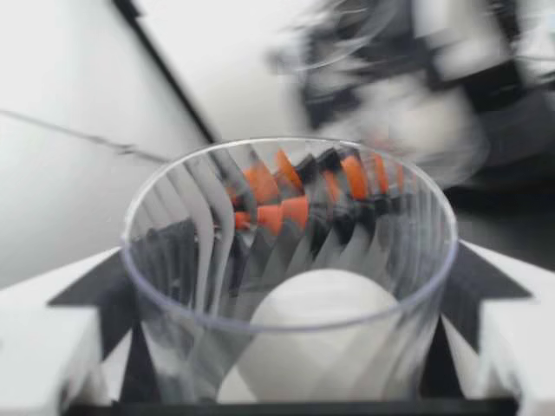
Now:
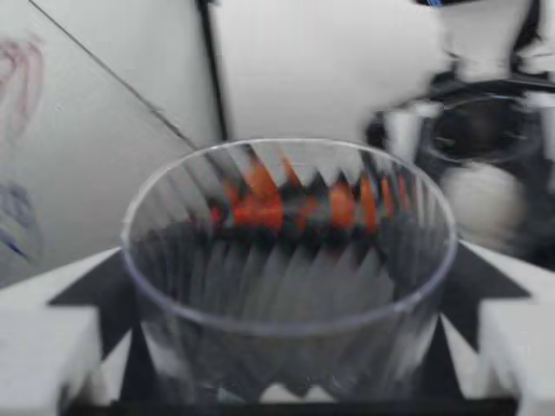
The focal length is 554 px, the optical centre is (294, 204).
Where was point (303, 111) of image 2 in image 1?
[281, 91]
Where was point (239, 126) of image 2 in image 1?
[221, 130]
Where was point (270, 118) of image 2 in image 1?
[251, 109]
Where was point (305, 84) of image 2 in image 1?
[273, 63]
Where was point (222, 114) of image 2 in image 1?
[202, 123]
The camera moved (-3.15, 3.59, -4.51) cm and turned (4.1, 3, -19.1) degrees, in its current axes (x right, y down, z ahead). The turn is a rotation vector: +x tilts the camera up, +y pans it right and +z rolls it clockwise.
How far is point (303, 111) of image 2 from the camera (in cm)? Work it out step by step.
Match in image 1: (281, 91)
Lens distortion: small
Corrected for the turn = (281, 91) rotated by (-4.1, -3, 19.1) degrees = (284, 128)
Disparity in x = 284 − 303 = -19 px
Pixels from centre = 284 − 294 = -10 px
Depth = (focal length × move right − pixels from centre × move ahead) / disparity = (554 × (-3.15) − (-10) × (-4.51)) / (-19) = (-1745.1 − 45.1) / (-19) = -1790.2 / (-19) = 94.2 cm
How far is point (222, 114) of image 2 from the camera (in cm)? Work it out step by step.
Match in image 1: (202, 123)
Lens distortion: small
Corrected for the turn = (202, 123) rotated by (-4.1, -3, 19.1) degrees = (199, 132)
Disparity in x = 199 − 222 = -23 px
Pixels from centre = 199 − 294 = -95 px
Depth = (focal length × move right − pixels from centre × move ahead) / disparity = (554 × (-3.15) − (-95) × (-4.51)) / (-23) = (-1745.1 − 428.45) / (-23) = -2173.55 / (-23) = 94.5 cm
